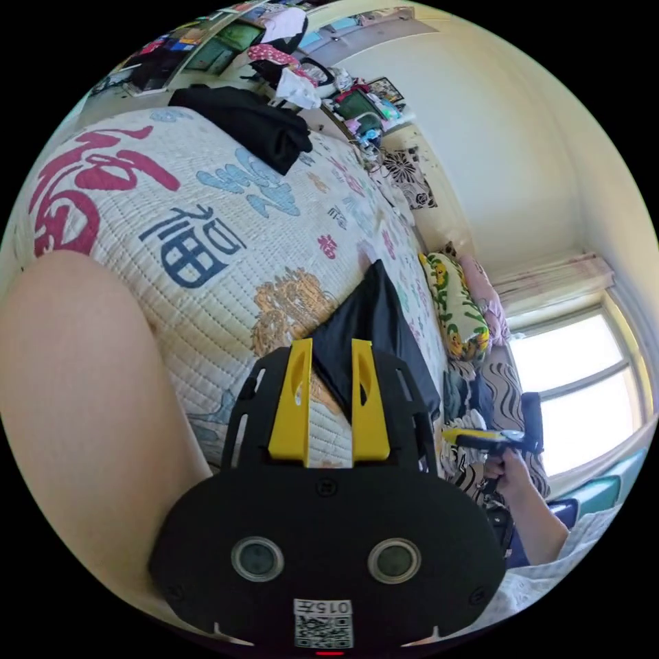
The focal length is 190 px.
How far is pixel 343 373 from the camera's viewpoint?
0.236m

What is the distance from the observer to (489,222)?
136.7 centimetres

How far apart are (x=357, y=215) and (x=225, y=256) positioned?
1.434ft

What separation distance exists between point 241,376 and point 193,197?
17.4 cm

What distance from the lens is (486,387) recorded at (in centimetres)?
78.1

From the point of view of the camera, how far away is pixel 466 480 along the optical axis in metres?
0.669

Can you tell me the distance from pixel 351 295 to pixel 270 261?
0.151m

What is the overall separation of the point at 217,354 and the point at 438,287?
4.666 ft

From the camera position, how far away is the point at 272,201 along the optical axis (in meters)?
0.216

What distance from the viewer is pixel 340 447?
20.7cm

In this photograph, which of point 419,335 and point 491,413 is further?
point 491,413

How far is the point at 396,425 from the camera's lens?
6.8 centimetres

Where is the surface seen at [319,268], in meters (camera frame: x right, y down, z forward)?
(-0.017, -0.096, 0.265)

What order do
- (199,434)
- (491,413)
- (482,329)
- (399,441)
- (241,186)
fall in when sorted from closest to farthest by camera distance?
1. (399,441)
2. (199,434)
3. (241,186)
4. (491,413)
5. (482,329)

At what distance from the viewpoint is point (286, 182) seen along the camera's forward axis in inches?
9.88

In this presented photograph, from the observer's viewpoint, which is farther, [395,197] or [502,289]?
[502,289]

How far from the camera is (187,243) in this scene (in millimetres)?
114

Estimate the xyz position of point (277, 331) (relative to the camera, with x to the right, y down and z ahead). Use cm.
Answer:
(-5.0, -0.5, 17.6)

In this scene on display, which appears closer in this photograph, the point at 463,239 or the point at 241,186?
the point at 241,186

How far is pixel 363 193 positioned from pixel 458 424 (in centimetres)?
97.0

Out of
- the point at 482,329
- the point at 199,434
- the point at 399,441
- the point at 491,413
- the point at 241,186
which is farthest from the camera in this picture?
the point at 482,329

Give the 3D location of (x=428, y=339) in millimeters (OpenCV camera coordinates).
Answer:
(391, 12, 721)

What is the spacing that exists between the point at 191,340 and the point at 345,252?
29.8 centimetres
